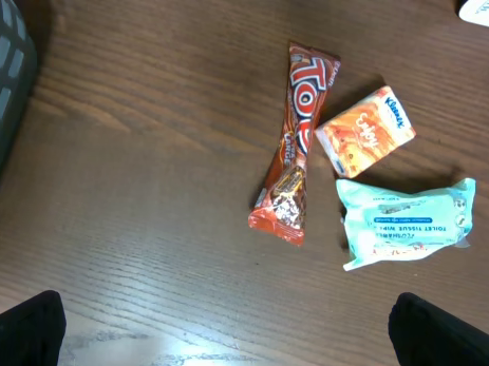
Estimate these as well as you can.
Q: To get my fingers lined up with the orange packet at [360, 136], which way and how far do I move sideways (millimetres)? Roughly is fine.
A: 117mm to the right
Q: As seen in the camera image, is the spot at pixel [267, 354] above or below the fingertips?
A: below
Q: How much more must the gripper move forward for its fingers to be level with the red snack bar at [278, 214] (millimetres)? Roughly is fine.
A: 190mm
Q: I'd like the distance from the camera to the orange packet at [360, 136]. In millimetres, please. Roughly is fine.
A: 297mm
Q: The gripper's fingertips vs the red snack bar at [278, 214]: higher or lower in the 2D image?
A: lower
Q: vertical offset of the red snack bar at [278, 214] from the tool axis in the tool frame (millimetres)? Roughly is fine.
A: 79mm down
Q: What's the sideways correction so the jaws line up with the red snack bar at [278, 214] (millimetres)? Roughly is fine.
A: 46mm to the right
